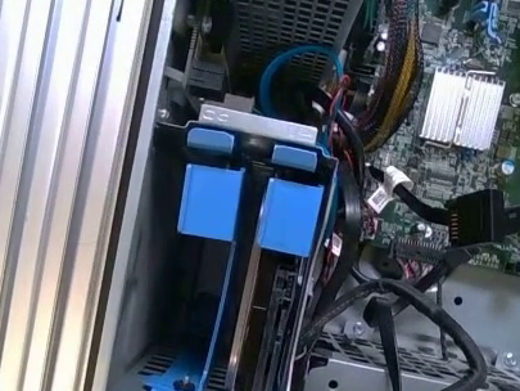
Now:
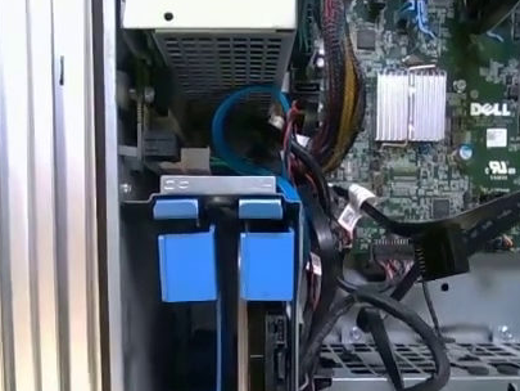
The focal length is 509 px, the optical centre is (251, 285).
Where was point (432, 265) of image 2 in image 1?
[465, 232]
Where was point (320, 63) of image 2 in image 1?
[380, 47]
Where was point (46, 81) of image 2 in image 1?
[104, 12]
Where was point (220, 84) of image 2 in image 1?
[278, 35]
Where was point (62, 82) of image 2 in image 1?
[118, 19]
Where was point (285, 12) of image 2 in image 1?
out of view
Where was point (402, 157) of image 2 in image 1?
[443, 159]
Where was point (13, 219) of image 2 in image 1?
[42, 143]
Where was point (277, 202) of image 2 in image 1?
[313, 154]
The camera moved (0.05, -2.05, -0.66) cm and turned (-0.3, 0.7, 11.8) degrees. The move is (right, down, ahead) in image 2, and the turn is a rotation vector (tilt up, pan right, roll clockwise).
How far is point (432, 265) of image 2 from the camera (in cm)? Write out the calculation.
Same point in image 1: (465, 232)
Lens distortion: small
With the camera's turn undone = (465, 232) rotated by (0.3, -0.7, -11.8) degrees = (442, 188)
Parallax in y = 188 − 265 = -77 px
Pixels from centre = 188 − 285 = -97 px
Depth = (focal length × move down − pixels from centre × move ahead) ÷ parallax = (509 × (-2.05) − (-97) × (-0.66)) ÷ (-77) = (-1043.45 − 64.02) ÷ (-77) = -1107.47 ÷ (-77) = 14.4 cm
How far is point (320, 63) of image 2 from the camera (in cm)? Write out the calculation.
Same point in image 1: (380, 47)
Lens distortion: small
With the camera's turn undone = (380, 47) rotated by (0.3, -0.7, -11.8) degrees = (322, 24)
Parallax in y = 24 − 63 = -39 px
Pixels from centre = 24 − 285 = -261 px
Depth = (focal length × move down − pixels from centre × move ahead) ÷ parallax = (509 × (-2.05) − (-261) × (-0.66)) ÷ (-39) = (-1043.45 − 172.26) ÷ (-39) = -1215.71 ÷ (-39) = 31.2 cm
